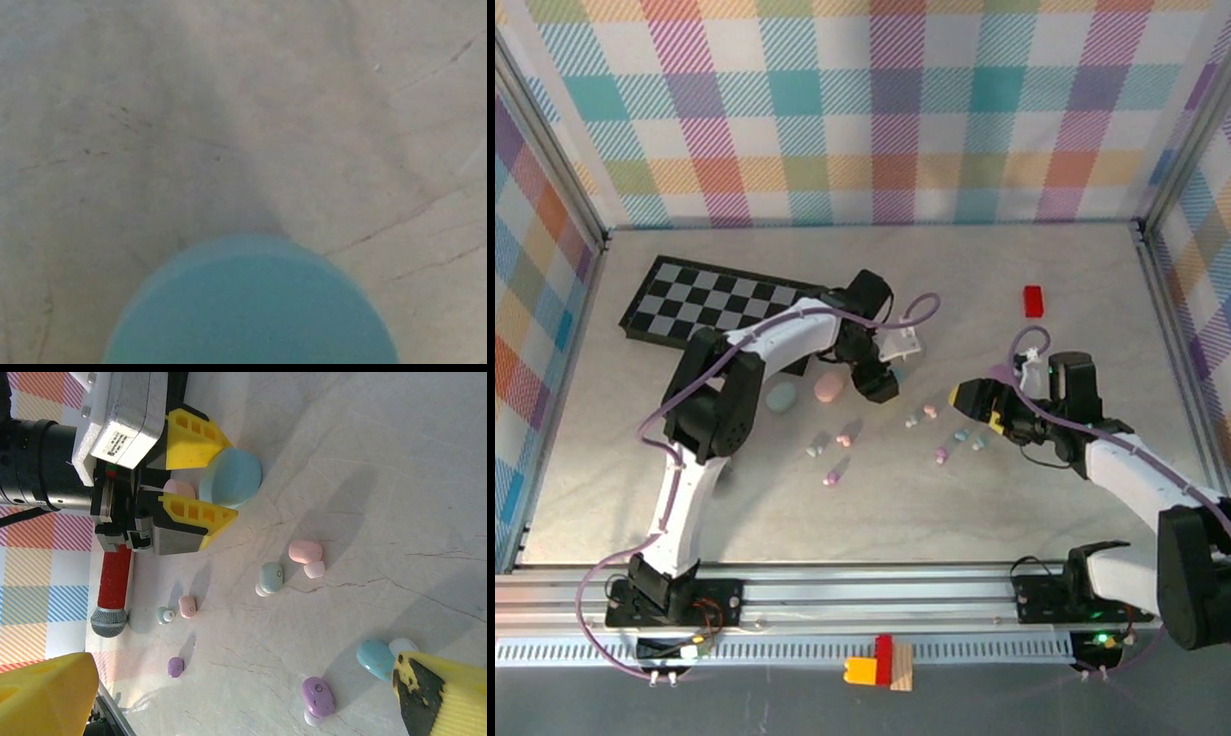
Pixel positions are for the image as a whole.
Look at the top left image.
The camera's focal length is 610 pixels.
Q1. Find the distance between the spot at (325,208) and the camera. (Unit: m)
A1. About 0.100 metres.

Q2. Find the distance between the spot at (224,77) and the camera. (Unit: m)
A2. About 0.098 metres.

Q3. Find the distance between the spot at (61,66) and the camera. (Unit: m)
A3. About 0.097 metres.

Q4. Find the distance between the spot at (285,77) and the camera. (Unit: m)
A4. About 0.099 metres.

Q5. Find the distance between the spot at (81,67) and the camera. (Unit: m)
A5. About 0.097 metres.

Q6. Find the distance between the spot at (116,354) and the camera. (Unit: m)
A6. About 0.073 metres.

